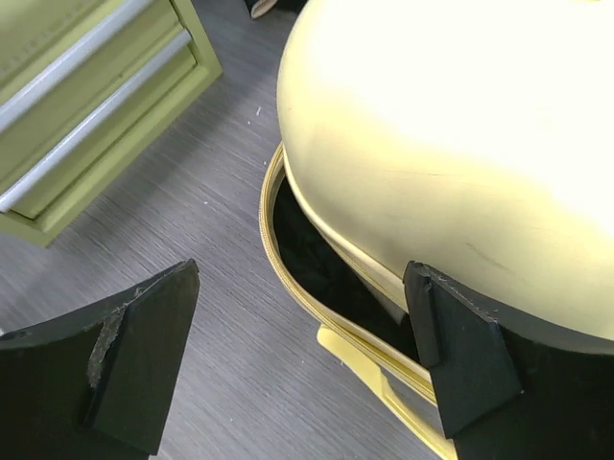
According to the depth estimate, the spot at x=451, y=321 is 10.7cm from the camera.
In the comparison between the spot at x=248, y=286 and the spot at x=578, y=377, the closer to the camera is the spot at x=578, y=377.
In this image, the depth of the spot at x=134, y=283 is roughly 36.0cm.
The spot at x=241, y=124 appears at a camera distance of 41.0cm.
